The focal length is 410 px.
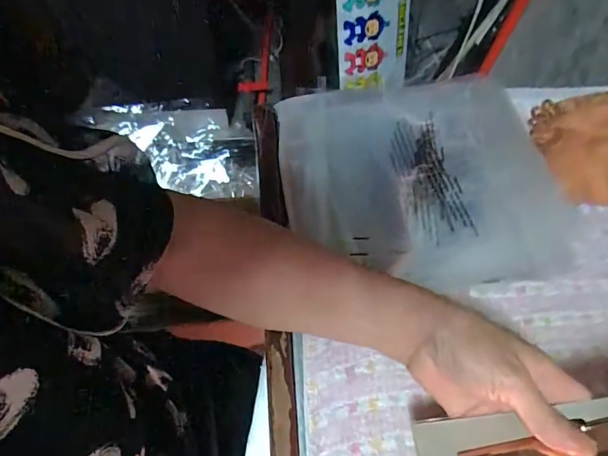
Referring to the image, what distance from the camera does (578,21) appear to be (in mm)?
593

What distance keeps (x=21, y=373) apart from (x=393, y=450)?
0.859 feet

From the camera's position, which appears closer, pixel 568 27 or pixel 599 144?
pixel 599 144

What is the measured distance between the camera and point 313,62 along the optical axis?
1.34 m

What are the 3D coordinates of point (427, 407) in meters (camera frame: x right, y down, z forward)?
(0.100, 0.145, 0.332)

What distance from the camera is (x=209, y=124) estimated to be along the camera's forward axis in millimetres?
1131

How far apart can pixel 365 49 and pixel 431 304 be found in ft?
3.06

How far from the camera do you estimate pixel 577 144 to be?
0.48 meters

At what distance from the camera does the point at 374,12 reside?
3.329ft

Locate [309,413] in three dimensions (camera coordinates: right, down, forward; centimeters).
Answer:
(0.5, 14.7, 32.6)

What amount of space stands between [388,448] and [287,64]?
1273 mm

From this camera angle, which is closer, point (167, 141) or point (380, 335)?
point (380, 335)

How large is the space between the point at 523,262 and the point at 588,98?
251mm

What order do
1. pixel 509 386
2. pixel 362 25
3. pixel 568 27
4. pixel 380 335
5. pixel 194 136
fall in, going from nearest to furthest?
pixel 509 386 < pixel 380 335 < pixel 568 27 < pixel 362 25 < pixel 194 136

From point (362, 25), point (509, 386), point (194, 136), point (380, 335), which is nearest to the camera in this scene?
point (509, 386)

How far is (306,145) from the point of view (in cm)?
44.7

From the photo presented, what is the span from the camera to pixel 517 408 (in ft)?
0.87

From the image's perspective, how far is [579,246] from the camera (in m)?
0.41

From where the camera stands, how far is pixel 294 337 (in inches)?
13.64

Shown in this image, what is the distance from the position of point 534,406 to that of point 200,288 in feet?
0.80

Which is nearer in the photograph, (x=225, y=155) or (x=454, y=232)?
(x=454, y=232)

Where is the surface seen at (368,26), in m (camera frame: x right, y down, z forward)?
(0.162, -0.504, 1.025)

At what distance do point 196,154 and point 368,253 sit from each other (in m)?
0.88
